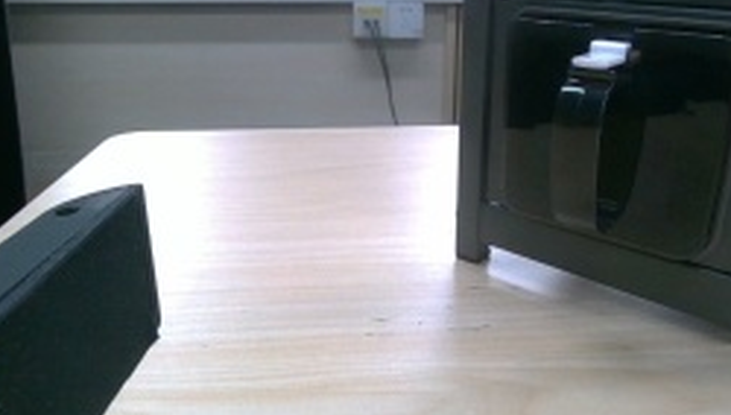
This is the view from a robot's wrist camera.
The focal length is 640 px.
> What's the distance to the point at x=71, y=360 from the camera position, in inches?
around 3.1 inches
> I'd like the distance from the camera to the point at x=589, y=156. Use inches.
around 9.1 inches
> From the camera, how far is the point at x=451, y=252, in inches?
around 13.2 inches
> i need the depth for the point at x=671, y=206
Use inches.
around 9.7 inches
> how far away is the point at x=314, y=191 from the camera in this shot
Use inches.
around 16.8 inches
